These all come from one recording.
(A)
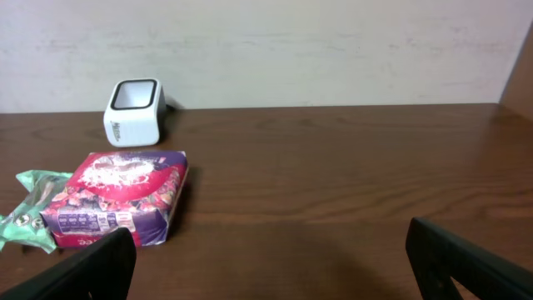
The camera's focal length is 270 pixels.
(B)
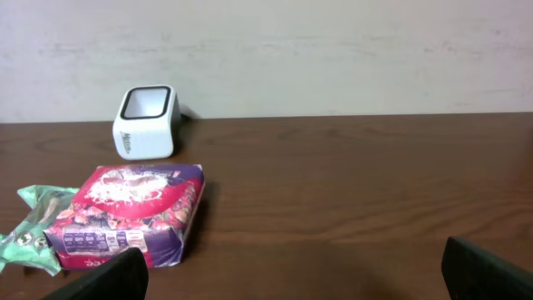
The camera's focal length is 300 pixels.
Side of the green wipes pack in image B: left.
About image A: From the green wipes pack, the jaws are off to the right as seen in the photo.
